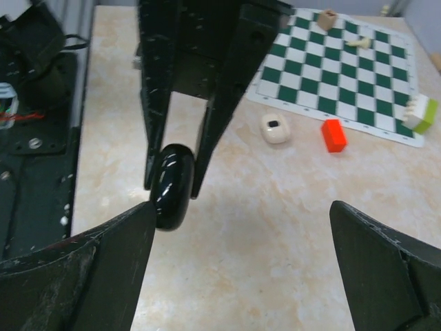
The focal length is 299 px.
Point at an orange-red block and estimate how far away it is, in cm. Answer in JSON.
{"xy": [334, 135], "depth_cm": 47.8}
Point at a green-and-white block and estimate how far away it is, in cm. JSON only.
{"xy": [422, 112], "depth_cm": 52.6}
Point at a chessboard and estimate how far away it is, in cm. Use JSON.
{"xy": [344, 65], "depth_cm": 60.4}
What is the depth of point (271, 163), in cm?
46.1
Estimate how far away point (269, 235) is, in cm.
40.3
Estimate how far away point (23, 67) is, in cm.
34.7
